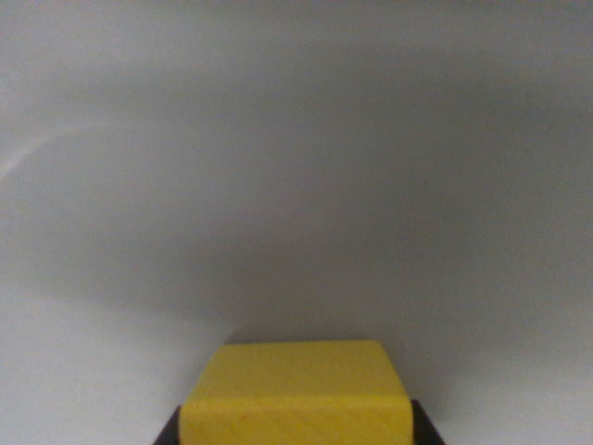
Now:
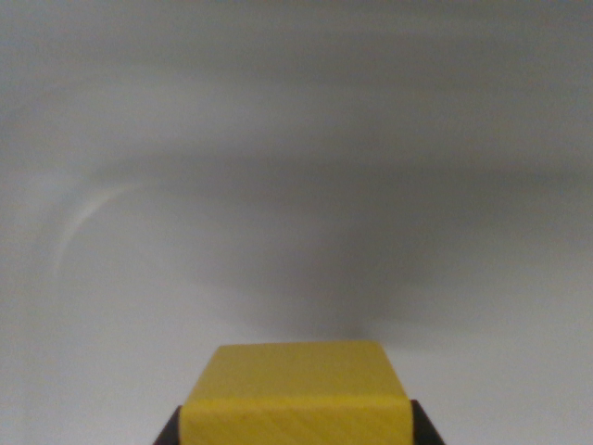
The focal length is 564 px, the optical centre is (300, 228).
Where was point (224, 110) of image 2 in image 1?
[194, 34]
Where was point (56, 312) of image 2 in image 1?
out of view
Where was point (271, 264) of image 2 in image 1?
[257, 240]
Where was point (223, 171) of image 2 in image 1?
[193, 115]
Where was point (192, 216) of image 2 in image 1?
[151, 176]
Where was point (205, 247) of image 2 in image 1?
[169, 217]
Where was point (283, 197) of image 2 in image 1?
[271, 152]
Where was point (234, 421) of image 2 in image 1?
moved
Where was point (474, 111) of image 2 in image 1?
[527, 36]
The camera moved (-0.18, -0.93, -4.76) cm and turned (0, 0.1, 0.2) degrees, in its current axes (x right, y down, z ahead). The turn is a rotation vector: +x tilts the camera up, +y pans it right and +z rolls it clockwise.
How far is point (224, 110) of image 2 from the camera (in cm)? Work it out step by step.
Same point in image 1: (194, 34)
Lens distortion: small
Corrected for the turn = (194, 34) rotated by (0, -0.1, -0.2) degrees = (192, 34)
Parallax in y = 34 - 110 = -76 px
Pixels from centre = 34 - 228 = -194 px
Depth = (focal length · move down - pixels from centre · move ahead) / parallax = (564 · (-0.93) - (-194) · (-4.76)) / (-76) = (-524.52 - 923.44) / (-76) = -1447.96 / (-76) = 19.1 cm
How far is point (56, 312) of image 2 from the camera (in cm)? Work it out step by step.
Same point in image 1: out of view, so can't triangulate
Depth ≈ 19.9 cm
